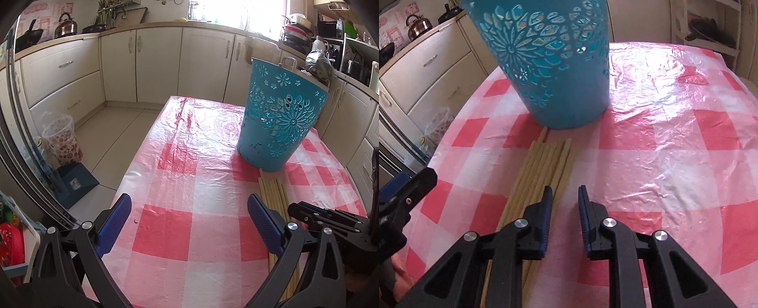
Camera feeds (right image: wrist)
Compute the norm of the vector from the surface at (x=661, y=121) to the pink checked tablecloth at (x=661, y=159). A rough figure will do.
Approximately 47 millimeters.

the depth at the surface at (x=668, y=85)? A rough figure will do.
Approximately 180 millimeters.

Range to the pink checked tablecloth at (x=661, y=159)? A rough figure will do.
Approximately 129 millimeters.

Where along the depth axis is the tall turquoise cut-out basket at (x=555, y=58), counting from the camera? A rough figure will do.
Approximately 108 millimeters.

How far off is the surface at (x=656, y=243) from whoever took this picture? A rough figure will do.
Approximately 62 millimeters.

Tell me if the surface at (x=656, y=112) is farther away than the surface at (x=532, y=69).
Yes.

